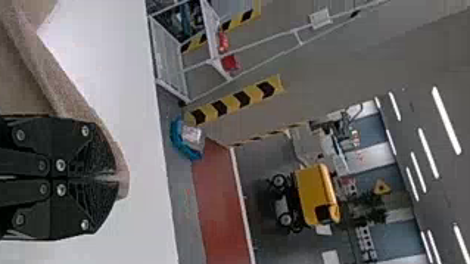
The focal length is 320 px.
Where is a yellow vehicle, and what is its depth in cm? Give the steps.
Position in the image: (305, 202)
Edges: (297, 169), (311, 227)
Span in pixels = sqrt((311 - 297)^2 + (227 - 169)^2) = 60 px
Actual span ≈ 75.1 cm
Distance from the camera = focal length * actual span / span in pixels = 320 * 75.1 / 60 = 400.5 cm
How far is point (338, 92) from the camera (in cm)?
243.4
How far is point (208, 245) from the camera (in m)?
2.35
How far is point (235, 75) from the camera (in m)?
2.31
